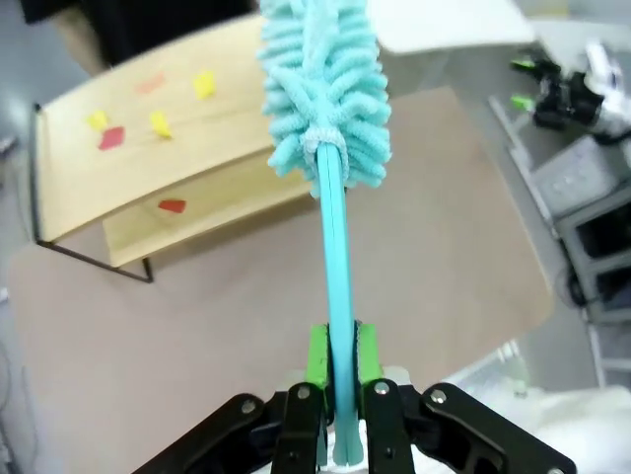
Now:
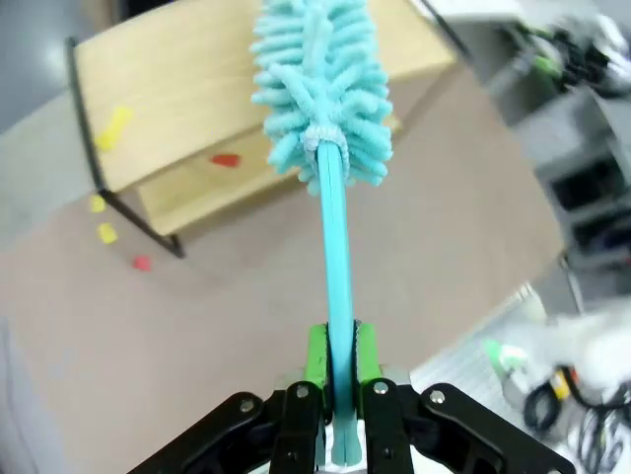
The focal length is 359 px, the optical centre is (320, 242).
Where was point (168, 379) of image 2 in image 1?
[127, 385]
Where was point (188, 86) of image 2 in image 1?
[108, 155]
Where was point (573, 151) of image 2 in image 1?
[602, 192]
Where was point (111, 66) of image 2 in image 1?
[61, 132]
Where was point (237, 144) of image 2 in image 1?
[185, 191]
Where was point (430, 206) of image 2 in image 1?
[395, 257]
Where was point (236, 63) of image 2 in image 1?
[146, 134]
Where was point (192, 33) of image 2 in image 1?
[121, 103]
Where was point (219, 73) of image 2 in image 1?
[132, 144]
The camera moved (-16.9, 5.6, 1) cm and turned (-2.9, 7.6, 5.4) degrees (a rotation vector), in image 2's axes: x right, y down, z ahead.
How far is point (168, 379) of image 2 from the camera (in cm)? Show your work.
In image 1: (127, 385)
Lens distortion: too large to triangulate
Depth ≈ 55.0 cm
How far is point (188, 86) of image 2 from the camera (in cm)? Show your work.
In image 1: (108, 155)
Lens distortion: too large to triangulate
Depth ≈ 29.7 cm
